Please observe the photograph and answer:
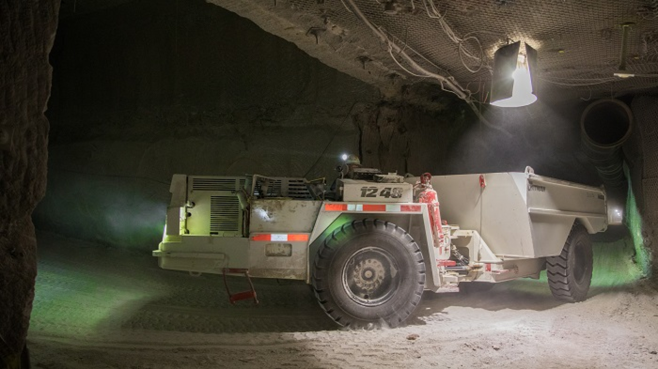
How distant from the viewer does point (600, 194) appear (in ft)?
27.5

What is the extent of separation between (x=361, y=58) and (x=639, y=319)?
5.15 m

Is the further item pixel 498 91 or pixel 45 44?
pixel 498 91

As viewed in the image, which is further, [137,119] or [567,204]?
[137,119]

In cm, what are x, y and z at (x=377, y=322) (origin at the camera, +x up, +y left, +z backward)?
(-154, -53, -555)

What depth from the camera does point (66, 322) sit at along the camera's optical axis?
562cm

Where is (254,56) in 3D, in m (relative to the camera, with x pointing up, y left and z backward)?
(2.64, 1.53, -10.33)

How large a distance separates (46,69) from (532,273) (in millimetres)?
6714

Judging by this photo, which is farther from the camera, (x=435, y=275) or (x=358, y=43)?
(x=358, y=43)

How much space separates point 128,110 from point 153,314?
6167 millimetres

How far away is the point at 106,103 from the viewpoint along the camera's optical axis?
1118 cm

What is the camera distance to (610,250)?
1011 centimetres

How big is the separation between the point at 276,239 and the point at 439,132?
676cm

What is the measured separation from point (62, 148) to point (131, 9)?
11.5 ft

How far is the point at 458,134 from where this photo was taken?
1132cm

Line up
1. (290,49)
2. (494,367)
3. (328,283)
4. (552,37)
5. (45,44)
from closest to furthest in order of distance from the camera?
(45,44) < (494,367) < (328,283) < (552,37) < (290,49)

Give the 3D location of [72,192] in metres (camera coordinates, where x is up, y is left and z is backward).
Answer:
(-0.16, 5.47, -10.68)

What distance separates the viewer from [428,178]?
21.1ft

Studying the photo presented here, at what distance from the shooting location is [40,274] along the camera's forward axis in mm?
7777

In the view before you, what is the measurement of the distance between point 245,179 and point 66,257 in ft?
16.4

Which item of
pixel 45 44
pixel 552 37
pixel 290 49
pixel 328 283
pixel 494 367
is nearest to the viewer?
pixel 45 44

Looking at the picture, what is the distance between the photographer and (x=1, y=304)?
316cm

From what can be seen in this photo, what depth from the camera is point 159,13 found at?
11.1 m
